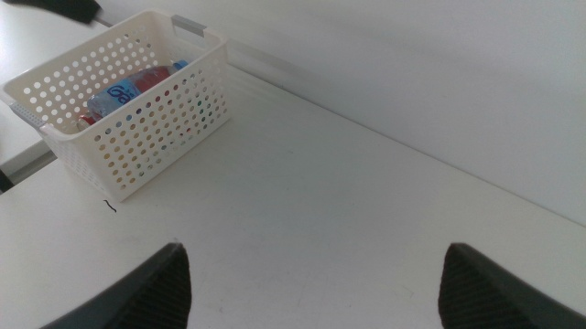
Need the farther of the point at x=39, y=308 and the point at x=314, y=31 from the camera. The point at x=314, y=31.
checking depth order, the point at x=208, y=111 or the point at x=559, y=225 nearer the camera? The point at x=559, y=225.
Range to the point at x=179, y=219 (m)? 0.562 m.
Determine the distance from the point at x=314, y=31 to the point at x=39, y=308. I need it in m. 0.515 m.
